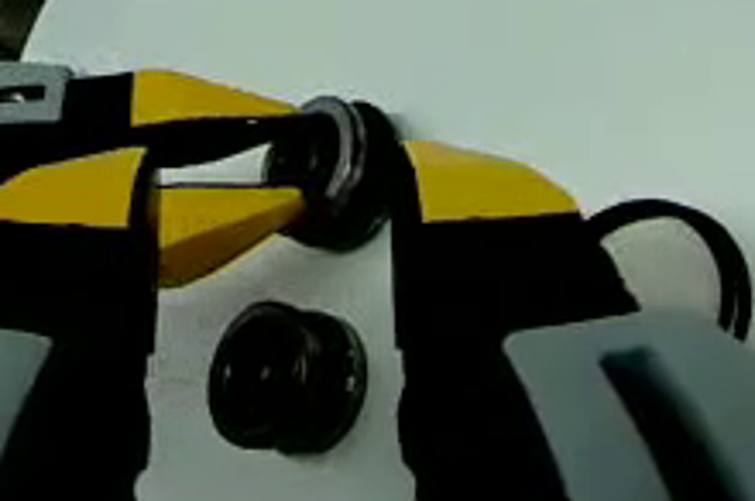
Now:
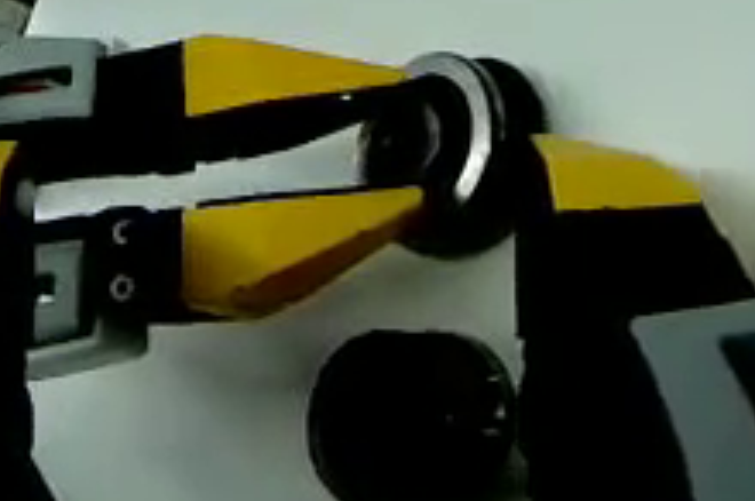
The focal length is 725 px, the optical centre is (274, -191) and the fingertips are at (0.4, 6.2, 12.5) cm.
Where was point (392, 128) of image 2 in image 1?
[286, 151]
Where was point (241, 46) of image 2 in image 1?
[179, 79]
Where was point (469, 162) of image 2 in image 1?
[336, 173]
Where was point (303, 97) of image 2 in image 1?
[220, 118]
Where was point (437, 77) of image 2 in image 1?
[322, 113]
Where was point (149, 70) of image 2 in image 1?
[105, 91]
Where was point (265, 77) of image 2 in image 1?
[194, 102]
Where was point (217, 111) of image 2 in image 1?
[154, 123]
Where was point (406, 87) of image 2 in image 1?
[298, 119]
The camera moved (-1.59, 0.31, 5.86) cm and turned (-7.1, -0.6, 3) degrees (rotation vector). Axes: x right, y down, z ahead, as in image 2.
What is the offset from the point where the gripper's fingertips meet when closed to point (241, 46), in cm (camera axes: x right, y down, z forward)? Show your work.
Match in image 1: (179, 79)
Lens distortion: too large to triangulate
Depth ≈ 15.3 cm
Right of the camera ≈ -0.7 cm
Down from the camera ≈ 5.2 cm
From the fingertips = (right, down, depth) - fingertips = (-0.7, 5.2, 15.3) - (0.4, 6.2, 12.5) = (-1.1, -1.0, 2.8) cm
If I closed now, would that point be between the fingertips? no
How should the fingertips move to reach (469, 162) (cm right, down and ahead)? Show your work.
Match in image 1: (336, 173)
Lens distortion: too large to triangulate
Depth ≈ 12.2 cm
Right of the camera ≈ 3.7 cm
Down from the camera ≈ 6.7 cm
From the fingertips = (right, down, depth) - fingertips = (3.7, 6.7, 12.2) - (0.4, 6.2, 12.5) = (3.3, 0.5, -0.3) cm
If I closed now, would that point be between the fingertips? maybe
